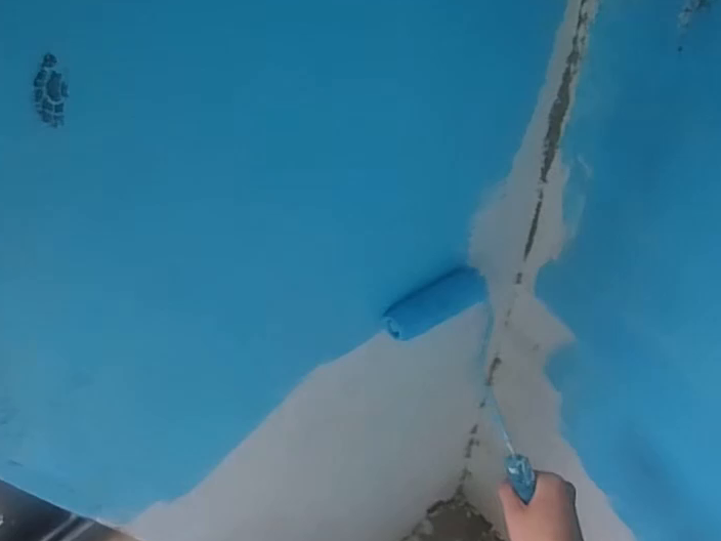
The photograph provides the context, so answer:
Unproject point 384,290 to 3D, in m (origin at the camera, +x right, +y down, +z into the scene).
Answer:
(0.020, 0.016, 0.524)

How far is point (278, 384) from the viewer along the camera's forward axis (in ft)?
1.620

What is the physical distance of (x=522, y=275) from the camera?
70.4cm

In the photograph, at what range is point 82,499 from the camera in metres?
0.406

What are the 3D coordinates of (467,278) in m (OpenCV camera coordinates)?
(0.098, 0.006, 0.572)

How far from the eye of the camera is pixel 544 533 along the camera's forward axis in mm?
551

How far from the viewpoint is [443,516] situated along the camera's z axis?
1751 mm

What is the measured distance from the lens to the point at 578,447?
846 mm

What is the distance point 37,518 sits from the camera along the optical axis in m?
0.549

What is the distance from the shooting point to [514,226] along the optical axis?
2.122 feet

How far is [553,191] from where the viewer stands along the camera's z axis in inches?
22.52
